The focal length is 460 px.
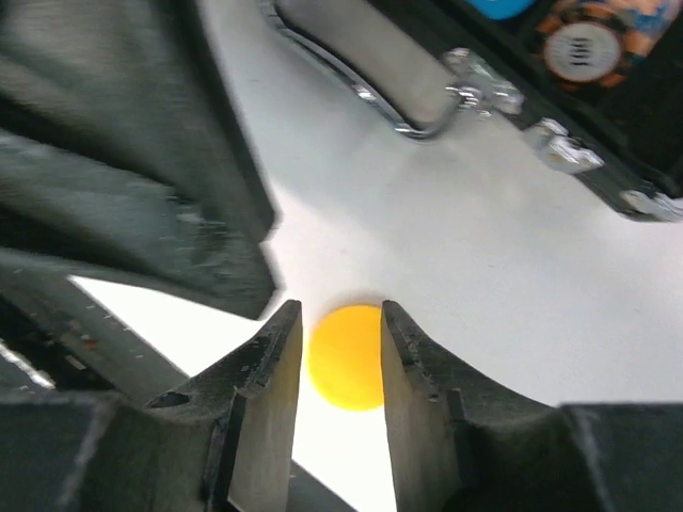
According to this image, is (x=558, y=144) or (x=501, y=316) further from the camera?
(x=501, y=316)

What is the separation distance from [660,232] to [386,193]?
0.449ft

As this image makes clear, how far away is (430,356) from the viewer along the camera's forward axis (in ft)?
0.314

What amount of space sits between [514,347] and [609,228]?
7.4 cm

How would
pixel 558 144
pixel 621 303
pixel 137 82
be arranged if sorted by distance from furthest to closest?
pixel 621 303
pixel 558 144
pixel 137 82

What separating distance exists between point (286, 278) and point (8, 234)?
0.428 feet

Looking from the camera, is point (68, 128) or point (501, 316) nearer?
point (68, 128)

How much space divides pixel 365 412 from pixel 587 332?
0.379 ft

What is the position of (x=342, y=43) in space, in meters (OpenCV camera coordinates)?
(0.000, -0.097, 0.208)

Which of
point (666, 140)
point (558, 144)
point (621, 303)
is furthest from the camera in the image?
point (621, 303)

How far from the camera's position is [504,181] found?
21.6cm

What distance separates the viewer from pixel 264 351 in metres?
0.099

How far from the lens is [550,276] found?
220 mm

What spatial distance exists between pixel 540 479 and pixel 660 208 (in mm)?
187

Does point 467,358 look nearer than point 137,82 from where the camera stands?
No

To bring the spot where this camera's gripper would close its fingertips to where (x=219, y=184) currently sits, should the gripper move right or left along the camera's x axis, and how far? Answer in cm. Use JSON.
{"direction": "left", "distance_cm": 2.6}

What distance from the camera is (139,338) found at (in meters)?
0.228

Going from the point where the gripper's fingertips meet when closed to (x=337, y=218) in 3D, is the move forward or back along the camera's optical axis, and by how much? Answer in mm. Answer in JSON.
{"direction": "forward", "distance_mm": 63}

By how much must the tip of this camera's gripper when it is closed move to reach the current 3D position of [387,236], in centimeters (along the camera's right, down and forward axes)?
(2.2, -2.6, 6.5)

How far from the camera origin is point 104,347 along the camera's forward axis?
227 millimetres

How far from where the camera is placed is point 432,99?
0.695ft

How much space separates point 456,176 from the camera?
0.215 metres

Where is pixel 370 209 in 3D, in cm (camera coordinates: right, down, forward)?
(1.4, -2.2, 21.3)

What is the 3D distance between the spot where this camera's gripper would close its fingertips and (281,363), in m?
0.058

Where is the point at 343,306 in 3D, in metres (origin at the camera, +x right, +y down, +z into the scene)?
(0.001, 0.024, 0.215)

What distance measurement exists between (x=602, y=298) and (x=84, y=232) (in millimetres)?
223

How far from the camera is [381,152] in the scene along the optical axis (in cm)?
21.2
